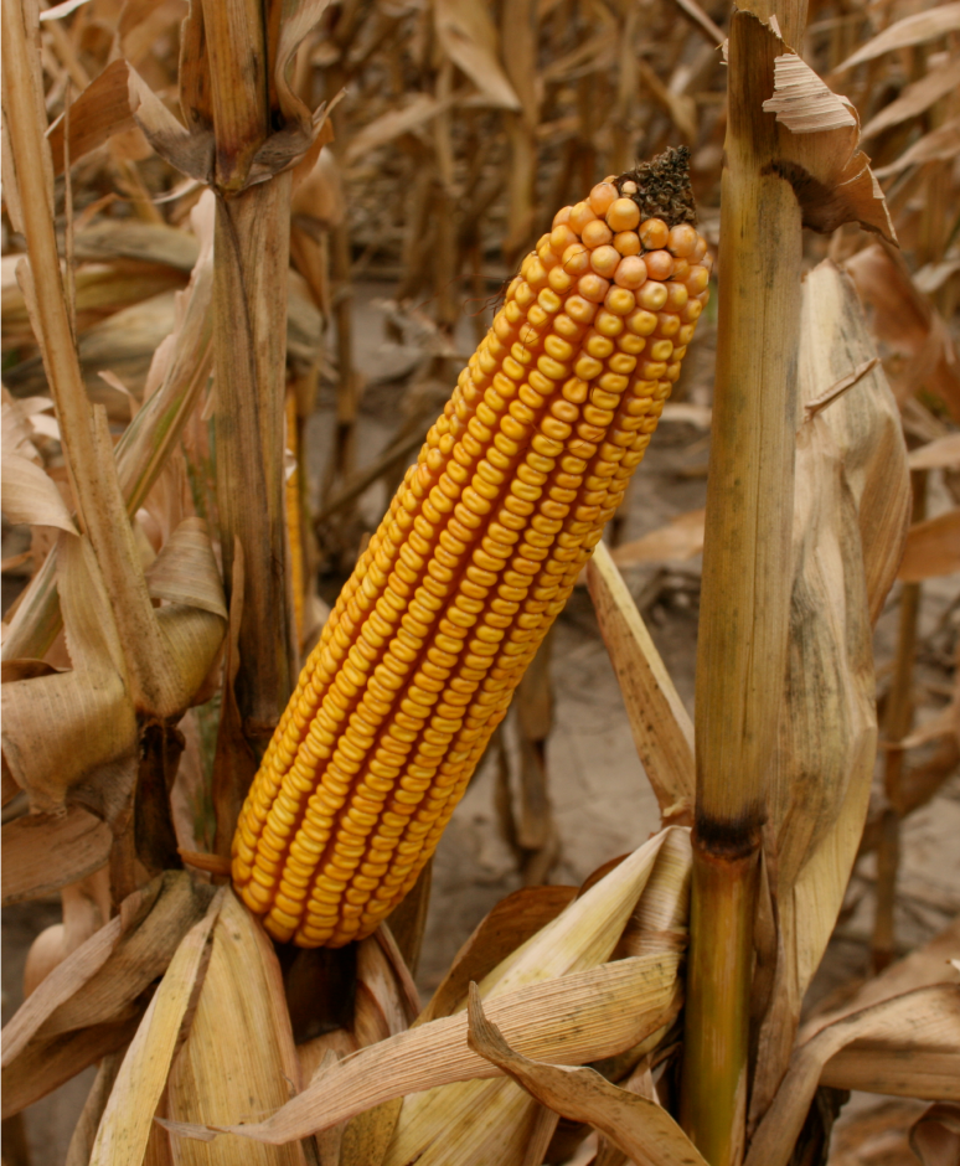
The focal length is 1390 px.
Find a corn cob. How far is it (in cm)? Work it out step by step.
Location: (475, 558)
Opposite edges: (277, 937), (686, 155)
Size in the image = sqrt((686 - 277)^2 + (937 - 155)^2) = 882 px
Physical size: about 20.1 cm
Distance from the camera = focal length * physical size / size in the image = 1390 * 20.1 / 882 = 31.7 cm
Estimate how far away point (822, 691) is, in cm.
36.4
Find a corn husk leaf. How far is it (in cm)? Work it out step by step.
Location: (826, 646)
Opposite edges: (758, 1112), (851, 287)
Size in the image = sqrt((851 - 758)^2 + (1112 - 287)^2) = 830 px
Physical size: about 22.4 cm
Distance from the camera = focal length * physical size / size in the image = 1390 * 22.4 / 830 = 37.5 cm
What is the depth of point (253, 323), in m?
0.359
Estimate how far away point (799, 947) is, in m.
0.372
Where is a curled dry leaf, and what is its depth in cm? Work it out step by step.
Location: (521, 1012)
Opposite edges: (257, 1139), (685, 893)
Size in the image = sqrt((685 - 257)^2 + (1139 - 893)^2) = 494 px
Physical size: about 11.5 cm
Distance from the camera = focal length * physical size / size in the image = 1390 * 11.5 / 494 = 32.4 cm
